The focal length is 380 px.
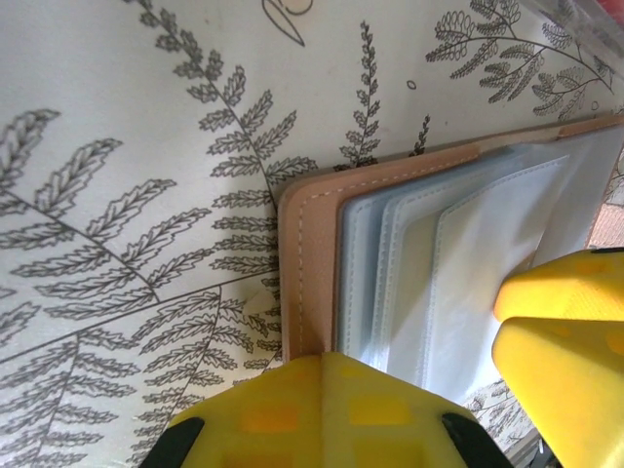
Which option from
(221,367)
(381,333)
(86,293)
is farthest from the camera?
(381,333)

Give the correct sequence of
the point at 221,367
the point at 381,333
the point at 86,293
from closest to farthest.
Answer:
1. the point at 86,293
2. the point at 221,367
3. the point at 381,333

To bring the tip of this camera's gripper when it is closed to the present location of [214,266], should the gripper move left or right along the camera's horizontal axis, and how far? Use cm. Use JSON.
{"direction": "left", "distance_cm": 2.1}

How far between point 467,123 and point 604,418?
0.074 meters

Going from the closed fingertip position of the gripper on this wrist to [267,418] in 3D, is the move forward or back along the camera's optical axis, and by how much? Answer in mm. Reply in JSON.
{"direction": "back", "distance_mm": 28}

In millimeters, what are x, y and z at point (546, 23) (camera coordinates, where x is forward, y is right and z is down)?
(102, 63, -57)

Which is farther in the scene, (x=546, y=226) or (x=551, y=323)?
(x=546, y=226)

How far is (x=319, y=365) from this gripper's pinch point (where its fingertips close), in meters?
0.011

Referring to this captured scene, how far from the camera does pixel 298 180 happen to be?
7.5cm

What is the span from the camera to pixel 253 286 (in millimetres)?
78

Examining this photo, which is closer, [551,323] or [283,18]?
[283,18]

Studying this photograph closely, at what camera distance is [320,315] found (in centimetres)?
8.8

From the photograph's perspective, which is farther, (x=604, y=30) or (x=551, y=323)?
(x=604, y=30)

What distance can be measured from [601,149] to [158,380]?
17.8 cm

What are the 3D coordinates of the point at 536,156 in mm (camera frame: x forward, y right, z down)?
(120, 70, -25)

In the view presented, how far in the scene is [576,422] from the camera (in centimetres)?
8.6

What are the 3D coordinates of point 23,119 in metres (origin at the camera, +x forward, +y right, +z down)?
(0.047, -0.036, -0.014)

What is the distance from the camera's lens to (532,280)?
0.123 m

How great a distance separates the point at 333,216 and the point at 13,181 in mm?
53

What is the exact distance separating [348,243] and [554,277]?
0.080 m

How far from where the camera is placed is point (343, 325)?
3.65 inches

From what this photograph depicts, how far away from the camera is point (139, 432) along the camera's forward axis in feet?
0.248

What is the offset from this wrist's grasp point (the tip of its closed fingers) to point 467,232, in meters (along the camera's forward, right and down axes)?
(0.017, 0.042, -0.035)

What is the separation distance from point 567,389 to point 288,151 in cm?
8.4

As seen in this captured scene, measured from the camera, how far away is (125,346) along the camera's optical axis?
0.067 metres

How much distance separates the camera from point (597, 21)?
4.61 inches
